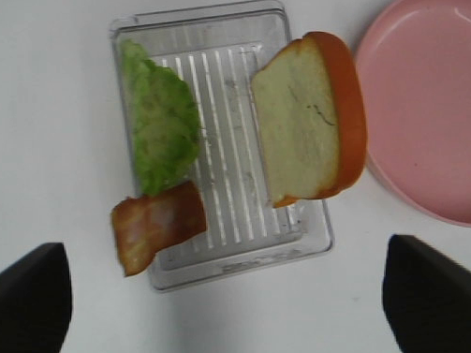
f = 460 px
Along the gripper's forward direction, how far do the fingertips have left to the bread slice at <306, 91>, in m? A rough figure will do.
Along where the gripper points, the separation between its tips and the bread slice at <306, 91> is 0.18 m.
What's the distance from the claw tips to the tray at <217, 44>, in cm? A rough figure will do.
The distance separating the tray at <217, 44> from the fingertips is 30 cm.
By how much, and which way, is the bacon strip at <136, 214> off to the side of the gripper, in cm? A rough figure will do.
The lateral move that lines the hand up with the bacon strip at <136, 214> is 5 cm to the left.
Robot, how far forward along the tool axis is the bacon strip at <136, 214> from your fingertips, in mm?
The approach depth from the fingertips to the bacon strip at <136, 214> is about 157 mm.
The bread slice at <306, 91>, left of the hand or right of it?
Horizontally, the bread slice at <306, 91> is offset from the gripper to the right.
